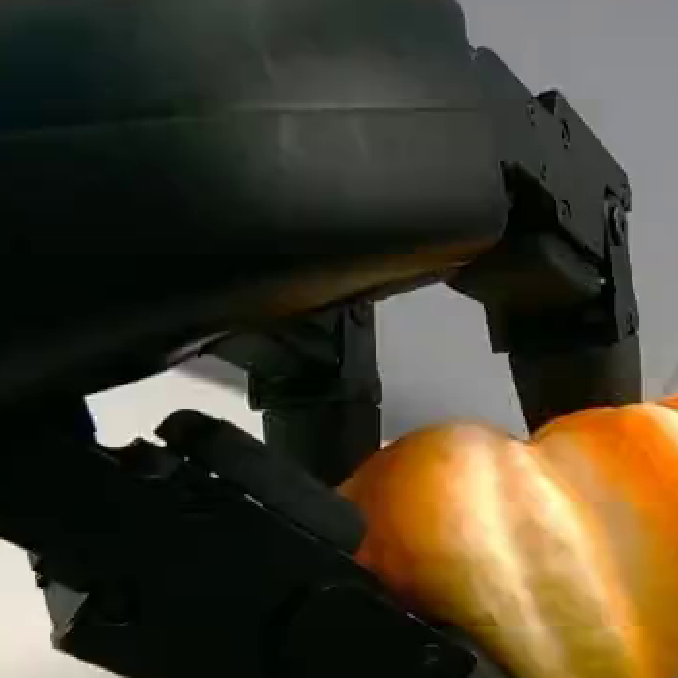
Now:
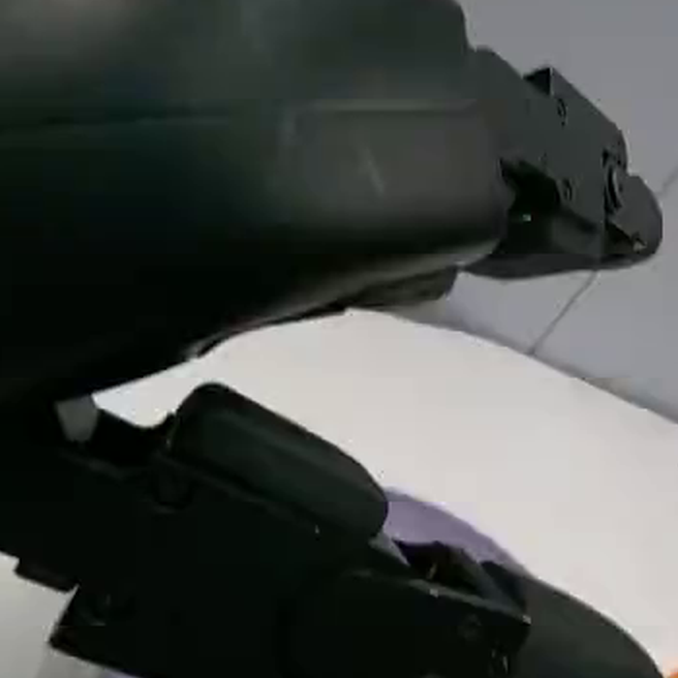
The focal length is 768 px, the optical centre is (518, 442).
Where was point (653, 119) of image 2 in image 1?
out of view
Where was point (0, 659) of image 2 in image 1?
out of view
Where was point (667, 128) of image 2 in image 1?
out of view
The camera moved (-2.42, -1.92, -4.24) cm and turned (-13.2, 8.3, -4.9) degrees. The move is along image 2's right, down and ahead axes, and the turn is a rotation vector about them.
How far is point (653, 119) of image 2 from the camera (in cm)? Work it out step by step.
Match in image 1: out of view, so can't triangulate
Depth by eye ≈ 42.8 cm
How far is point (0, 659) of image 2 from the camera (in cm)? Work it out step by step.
Match in image 1: out of view, so can't triangulate
Depth by eye ≈ 21.4 cm
